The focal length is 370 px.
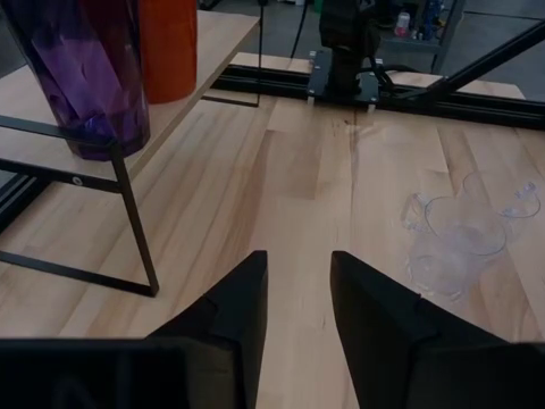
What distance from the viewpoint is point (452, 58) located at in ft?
9.264

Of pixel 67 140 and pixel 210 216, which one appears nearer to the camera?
pixel 67 140

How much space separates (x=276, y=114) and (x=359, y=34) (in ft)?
0.595

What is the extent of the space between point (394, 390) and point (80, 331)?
1.104 ft

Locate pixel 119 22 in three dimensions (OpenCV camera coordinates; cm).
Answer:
(-9.3, -11.1, 22.4)

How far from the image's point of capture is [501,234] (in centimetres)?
44.7

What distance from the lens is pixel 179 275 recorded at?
377 mm

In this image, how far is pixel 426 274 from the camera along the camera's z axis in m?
0.396

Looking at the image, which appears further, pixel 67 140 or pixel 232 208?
pixel 232 208

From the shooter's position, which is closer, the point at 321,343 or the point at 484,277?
the point at 321,343

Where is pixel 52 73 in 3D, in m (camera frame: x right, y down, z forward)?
(-0.135, -0.080, 0.224)

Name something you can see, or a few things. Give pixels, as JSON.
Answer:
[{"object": "clear cups", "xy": [462, 232]}]

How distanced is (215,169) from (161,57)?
21.0 cm

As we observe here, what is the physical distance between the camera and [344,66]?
63.1 cm

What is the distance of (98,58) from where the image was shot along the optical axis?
22.6cm

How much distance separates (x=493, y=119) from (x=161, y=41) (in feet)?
1.949

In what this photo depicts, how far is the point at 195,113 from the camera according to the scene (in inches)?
24.85

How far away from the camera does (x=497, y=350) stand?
4.0 cm
